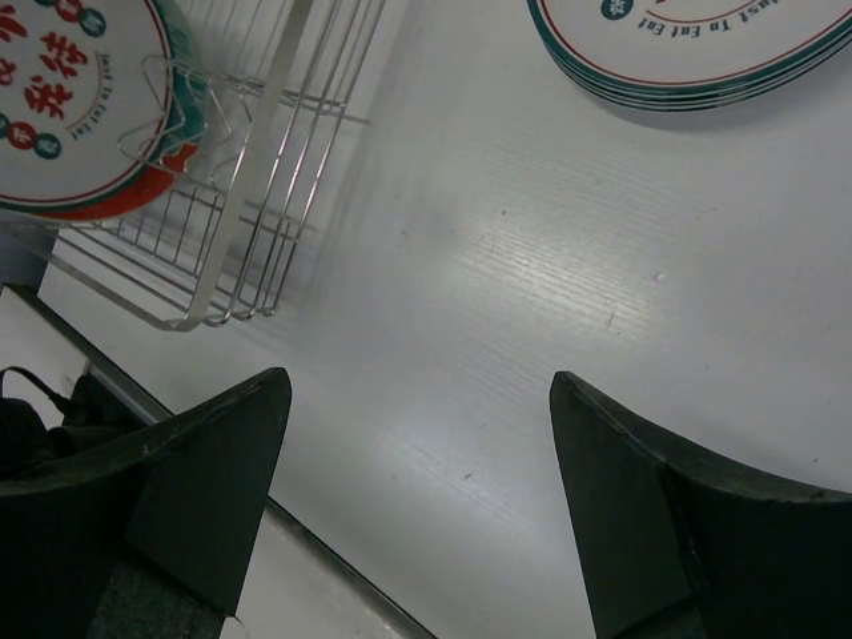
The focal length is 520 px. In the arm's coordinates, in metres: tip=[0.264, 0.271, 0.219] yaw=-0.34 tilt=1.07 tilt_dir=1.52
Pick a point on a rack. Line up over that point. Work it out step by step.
Rack: at (234, 213)
Where the gripper would land: (570, 392)
Error right in the picture ≈ -0.177 m
Error up in the picture ≈ 0.109 m
Picture right, in the arm's axes = (cos(yaw), sin(yaw)) = (cos(-0.34), sin(-0.34)) = (0.943, -0.333)
Picture up, in the arm's axes = (-sin(yaw), cos(yaw)) = (0.333, 0.943)
Move = error right · picture right + error up · picture up = -0.177 · (0.943, -0.333) + 0.109 · (0.333, 0.943) = (-0.131, 0.162) m
New position = tip + move = (0.264, 0.271) + (-0.131, 0.162) = (0.133, 0.433) m
Length of the move = √((-0.131)² + 0.162²) = 0.208 m
Lined up before moving (within 0.02 m)? 0.208 ≥ 0.02, so no
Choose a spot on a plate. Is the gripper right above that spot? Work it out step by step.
Plate: at (77, 89)
Where the gripper would land: (570, 392)
Error right in the picture ≈ -0.336 m
Error up in the picture ≈ 0.230 m
Picture right, in the arm's axes = (cos(yaw), sin(yaw)) = (cos(-0.34), sin(-0.34)) = (0.943, -0.333)
Picture up, in the arm's axes = (-sin(yaw), cos(yaw)) = (0.333, 0.943)
Move = error right · picture right + error up · picture up = -0.336 · (0.943, -0.333) + 0.230 · (0.333, 0.943) = (-0.240, 0.329) m
New position = tip + move = (0.264, 0.271) + (-0.240, 0.329) = (0.024, 0.600) m
Length of the move = √((-0.240)² + 0.329²) = 0.407 m
Lined up (within 0.02 m)? 0.407 ≥ 0.02, so no
